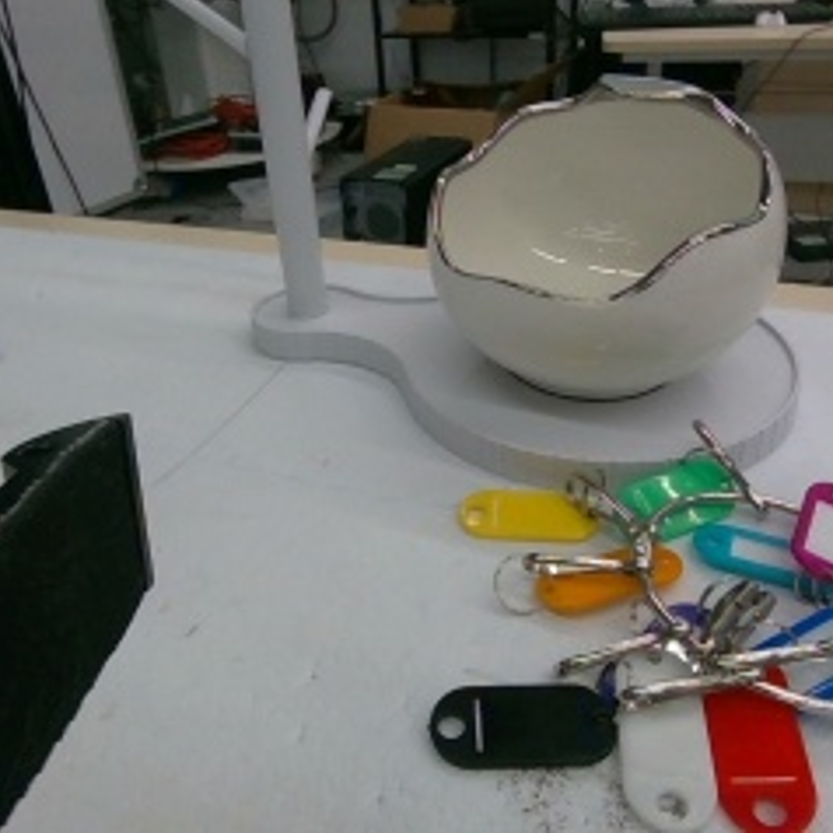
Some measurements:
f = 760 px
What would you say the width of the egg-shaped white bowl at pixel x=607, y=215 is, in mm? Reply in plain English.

About 127 mm across.

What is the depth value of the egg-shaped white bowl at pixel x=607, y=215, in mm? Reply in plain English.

Its depth is about 335 mm.

